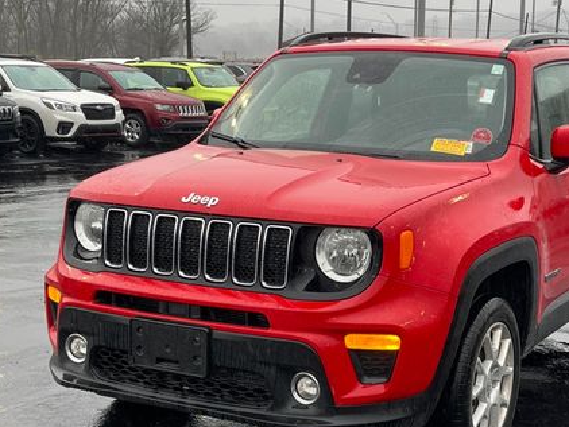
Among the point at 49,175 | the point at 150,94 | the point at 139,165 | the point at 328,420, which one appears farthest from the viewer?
the point at 150,94

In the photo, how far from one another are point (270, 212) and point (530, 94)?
1740mm

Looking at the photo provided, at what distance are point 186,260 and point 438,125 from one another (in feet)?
4.97

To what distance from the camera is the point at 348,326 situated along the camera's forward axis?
12.3ft

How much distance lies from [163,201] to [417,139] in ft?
4.44

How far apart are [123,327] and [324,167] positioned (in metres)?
1.10

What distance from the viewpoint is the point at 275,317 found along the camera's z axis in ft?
12.5

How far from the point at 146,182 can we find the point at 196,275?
0.54 metres

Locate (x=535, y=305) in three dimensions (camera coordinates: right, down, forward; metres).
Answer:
(1.15, 0.42, 4.72)

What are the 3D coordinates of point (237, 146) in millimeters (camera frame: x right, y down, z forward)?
(-231, -336, 5233)

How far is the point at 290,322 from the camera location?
12.4 ft

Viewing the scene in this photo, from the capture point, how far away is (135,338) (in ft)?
13.4

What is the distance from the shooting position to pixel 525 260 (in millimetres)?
4524

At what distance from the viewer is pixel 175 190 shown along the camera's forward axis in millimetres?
4190

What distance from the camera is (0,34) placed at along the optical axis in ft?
239

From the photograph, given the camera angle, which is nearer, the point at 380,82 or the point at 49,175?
the point at 380,82

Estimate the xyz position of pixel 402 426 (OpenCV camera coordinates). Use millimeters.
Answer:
(442, 800, 3874)

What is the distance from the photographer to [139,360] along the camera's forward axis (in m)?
4.08

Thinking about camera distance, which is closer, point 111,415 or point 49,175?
point 111,415

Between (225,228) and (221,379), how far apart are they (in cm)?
57

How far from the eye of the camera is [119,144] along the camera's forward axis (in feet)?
77.0

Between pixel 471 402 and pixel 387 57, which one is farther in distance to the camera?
pixel 387 57

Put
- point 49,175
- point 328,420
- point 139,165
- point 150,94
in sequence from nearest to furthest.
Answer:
point 328,420 < point 139,165 < point 49,175 < point 150,94
